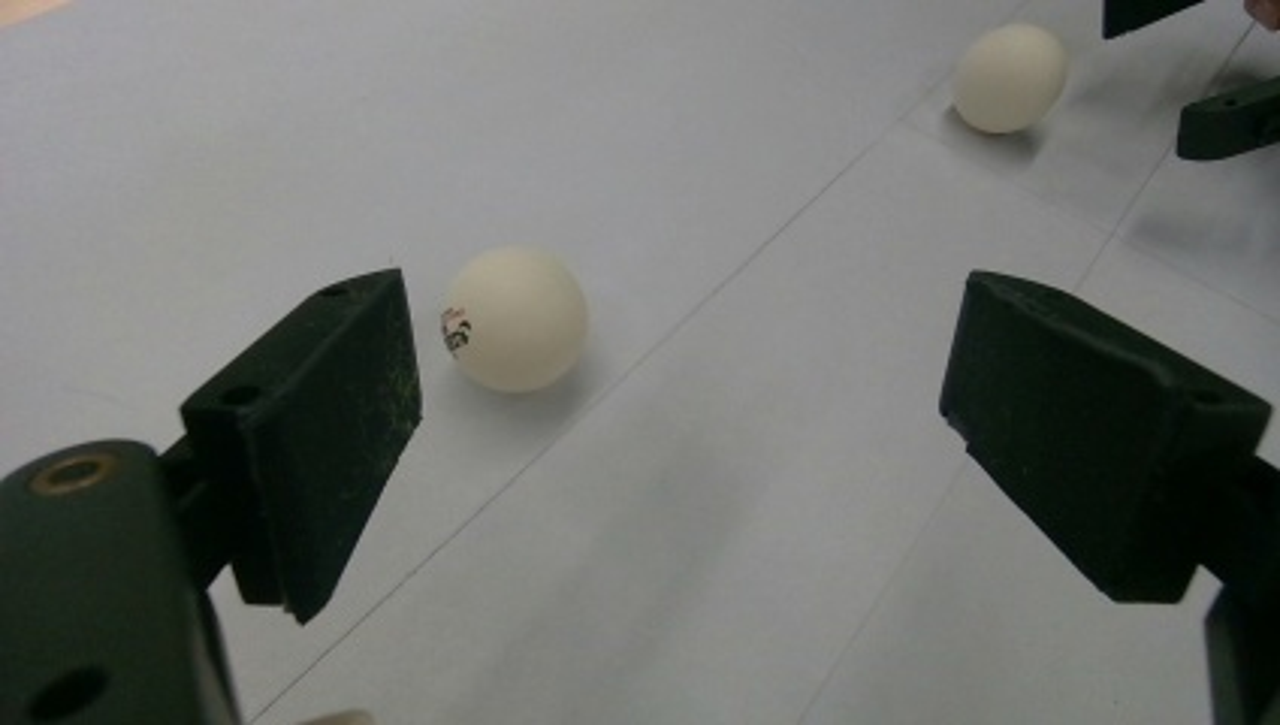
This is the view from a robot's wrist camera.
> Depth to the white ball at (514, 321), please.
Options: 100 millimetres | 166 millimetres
166 millimetres
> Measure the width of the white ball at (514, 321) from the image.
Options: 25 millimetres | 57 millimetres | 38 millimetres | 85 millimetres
38 millimetres
